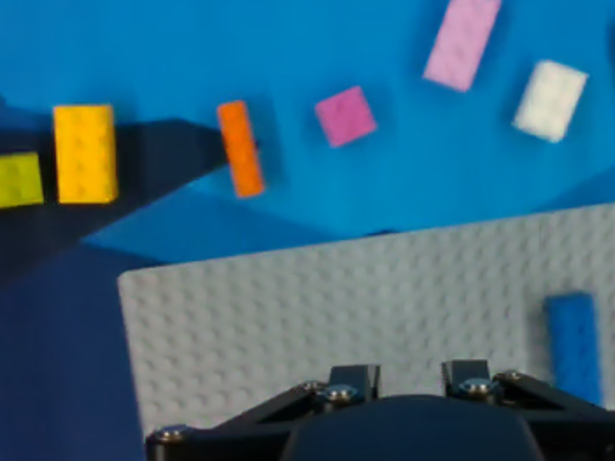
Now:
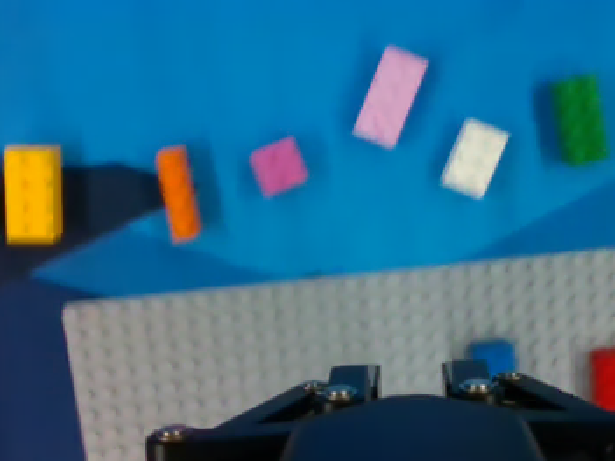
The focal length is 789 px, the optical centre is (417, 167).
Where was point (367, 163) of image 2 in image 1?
[437, 110]
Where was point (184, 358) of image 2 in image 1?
[249, 324]
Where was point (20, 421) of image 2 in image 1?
[71, 403]
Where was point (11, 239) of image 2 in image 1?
[64, 201]
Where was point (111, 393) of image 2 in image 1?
[171, 366]
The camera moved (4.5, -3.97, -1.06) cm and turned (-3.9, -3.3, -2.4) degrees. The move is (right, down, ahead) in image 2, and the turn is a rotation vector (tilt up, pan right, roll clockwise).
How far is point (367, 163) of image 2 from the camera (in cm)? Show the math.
Same point in image 1: (437, 110)
Lens distortion: small
Without the rotation = (437, 110) rotated by (3.9, 3.3, 2.4) degrees = (486, 57)
Shift in x = 486 - 367 = 119 px
Pixels from centre = 486 - 417 = 69 px
Depth = (focal length * move right - pixels from centre * move ahead) / shift = (789 * 4.5 - 69 * (-1.06)) / 119 = (3550.5 - (-73.14)) / 119 = 3623.64 / 119 = 30.5 cm
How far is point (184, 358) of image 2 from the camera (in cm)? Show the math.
Same point in image 1: (249, 324)
Lens distortion: small
Without the rotation = (249, 324) rotated by (3.9, 3.3, 2.4) degrees = (292, 261)
Shift in x = 292 - 184 = 108 px
Pixels from centre = 292 - 417 = -125 px
Depth = (focal length * move right - pixels from centre * move ahead) / shift = (789 * 4.5 - (-125) * (-1.06)) / 108 = (3550.5 - 132.5) / 108 = 3418 / 108 = 31.6 cm
